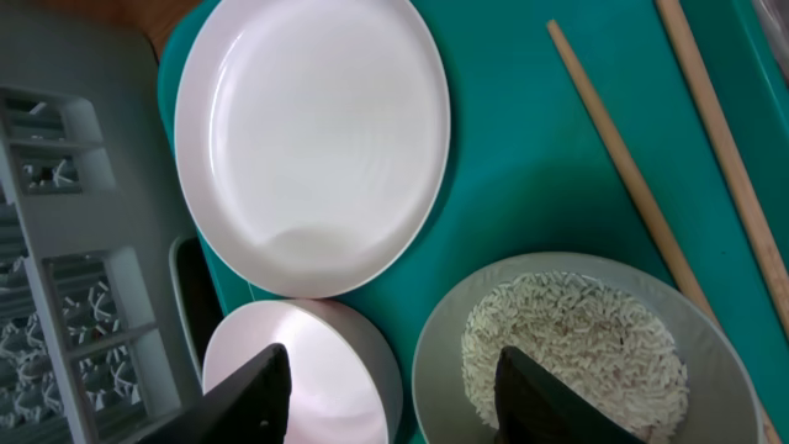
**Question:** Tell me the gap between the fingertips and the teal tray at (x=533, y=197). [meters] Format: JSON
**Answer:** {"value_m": 0.129}

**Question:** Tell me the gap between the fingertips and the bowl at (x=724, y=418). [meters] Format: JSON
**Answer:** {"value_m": 0.144}

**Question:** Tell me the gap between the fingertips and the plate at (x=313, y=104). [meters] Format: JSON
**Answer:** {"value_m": 0.181}

